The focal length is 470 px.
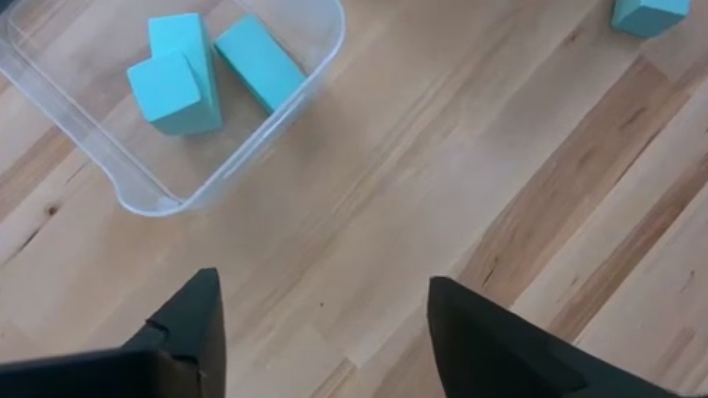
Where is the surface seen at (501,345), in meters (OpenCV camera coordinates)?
(0.022, 0.022, 0.070)

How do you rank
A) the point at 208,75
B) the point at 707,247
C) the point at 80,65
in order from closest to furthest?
the point at 208,75, the point at 80,65, the point at 707,247

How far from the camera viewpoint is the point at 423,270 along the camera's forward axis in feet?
0.967

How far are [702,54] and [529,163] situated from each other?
143 millimetres

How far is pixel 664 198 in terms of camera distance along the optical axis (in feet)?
1.040

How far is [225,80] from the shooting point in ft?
0.965

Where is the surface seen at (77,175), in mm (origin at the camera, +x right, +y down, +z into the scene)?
(-171, -15, 277)

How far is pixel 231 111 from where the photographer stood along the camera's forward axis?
0.292 metres

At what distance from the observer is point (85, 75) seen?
285mm

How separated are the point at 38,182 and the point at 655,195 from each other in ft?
1.290

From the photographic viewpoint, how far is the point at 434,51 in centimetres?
31.2

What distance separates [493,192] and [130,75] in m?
0.223

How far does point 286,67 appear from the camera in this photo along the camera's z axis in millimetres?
274

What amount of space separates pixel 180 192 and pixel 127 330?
0.090m

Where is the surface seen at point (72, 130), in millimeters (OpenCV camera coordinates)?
(-175, -43, 280)

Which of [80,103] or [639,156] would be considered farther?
[639,156]

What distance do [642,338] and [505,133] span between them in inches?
6.20

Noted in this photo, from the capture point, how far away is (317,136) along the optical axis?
0.297 m

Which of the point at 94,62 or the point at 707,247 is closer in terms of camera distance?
the point at 94,62

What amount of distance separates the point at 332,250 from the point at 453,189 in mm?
86

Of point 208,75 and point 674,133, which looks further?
point 674,133

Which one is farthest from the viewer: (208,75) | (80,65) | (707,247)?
(707,247)

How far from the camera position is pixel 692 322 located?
31.0 cm
